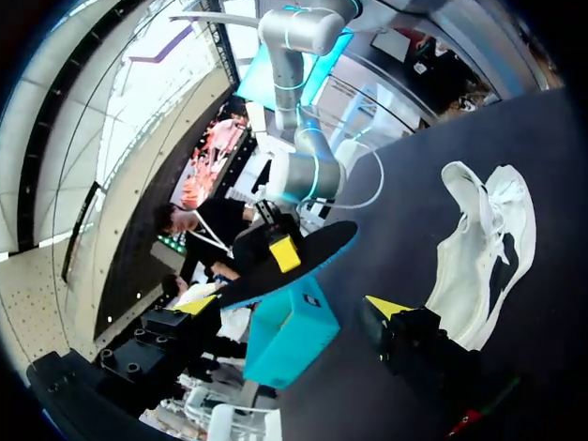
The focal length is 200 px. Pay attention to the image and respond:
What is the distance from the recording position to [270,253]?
0.991ft

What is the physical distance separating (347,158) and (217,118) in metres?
5.92

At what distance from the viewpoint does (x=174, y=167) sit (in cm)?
542.6

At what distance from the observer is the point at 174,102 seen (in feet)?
13.26

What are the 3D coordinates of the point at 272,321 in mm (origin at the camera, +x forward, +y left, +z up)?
(803, 96, -450)

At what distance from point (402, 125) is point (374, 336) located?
230.0 cm

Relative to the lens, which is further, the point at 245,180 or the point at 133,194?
the point at 245,180

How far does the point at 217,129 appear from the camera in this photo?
5792 mm

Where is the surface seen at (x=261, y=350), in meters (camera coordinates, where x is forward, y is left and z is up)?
(0.601, 0.118, -0.469)

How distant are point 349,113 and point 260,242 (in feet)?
7.82

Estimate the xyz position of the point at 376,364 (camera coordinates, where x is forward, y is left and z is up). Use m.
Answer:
(0.273, -0.154, -0.266)

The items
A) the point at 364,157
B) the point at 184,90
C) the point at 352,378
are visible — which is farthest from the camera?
the point at 184,90

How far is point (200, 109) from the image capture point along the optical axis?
16.071 feet

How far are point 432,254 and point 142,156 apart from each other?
20.602 feet

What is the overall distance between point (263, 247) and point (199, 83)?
615.7 cm

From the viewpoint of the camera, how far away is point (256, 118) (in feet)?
19.74

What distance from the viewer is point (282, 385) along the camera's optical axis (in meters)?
0.45

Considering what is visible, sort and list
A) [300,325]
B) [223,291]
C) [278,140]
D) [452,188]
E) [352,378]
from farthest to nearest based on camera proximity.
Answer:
[278,140] → [300,325] → [352,378] → [223,291] → [452,188]

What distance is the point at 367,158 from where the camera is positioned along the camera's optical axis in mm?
918

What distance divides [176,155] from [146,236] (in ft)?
9.72

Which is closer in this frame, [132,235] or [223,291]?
[223,291]

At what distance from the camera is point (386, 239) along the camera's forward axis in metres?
0.47

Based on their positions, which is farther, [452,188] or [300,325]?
[300,325]
